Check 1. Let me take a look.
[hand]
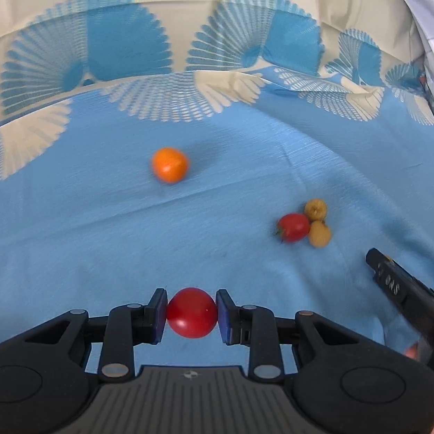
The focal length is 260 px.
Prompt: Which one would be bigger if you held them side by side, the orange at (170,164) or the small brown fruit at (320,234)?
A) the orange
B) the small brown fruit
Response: A

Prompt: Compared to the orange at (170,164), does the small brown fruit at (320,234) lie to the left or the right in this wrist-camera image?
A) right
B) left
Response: A

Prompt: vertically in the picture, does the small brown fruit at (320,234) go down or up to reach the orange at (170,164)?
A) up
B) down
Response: A

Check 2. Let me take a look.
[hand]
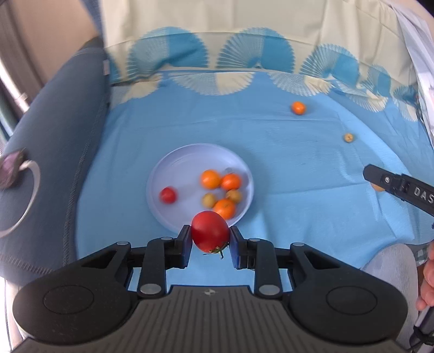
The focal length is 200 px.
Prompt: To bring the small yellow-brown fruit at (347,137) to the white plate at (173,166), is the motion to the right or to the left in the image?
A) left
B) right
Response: A

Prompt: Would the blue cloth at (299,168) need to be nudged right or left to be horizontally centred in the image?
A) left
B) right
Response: A

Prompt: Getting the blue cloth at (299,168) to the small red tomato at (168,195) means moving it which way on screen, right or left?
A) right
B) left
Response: B

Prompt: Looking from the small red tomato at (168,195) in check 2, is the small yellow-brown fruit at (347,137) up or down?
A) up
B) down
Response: A

